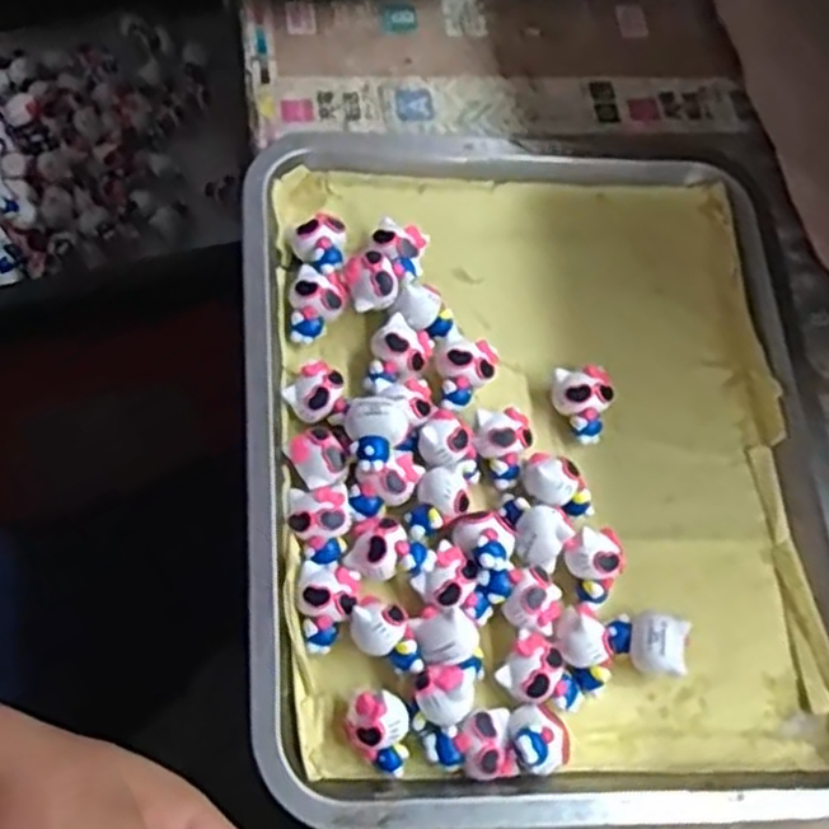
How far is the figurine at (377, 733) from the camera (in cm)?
35.3
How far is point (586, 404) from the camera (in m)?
0.414
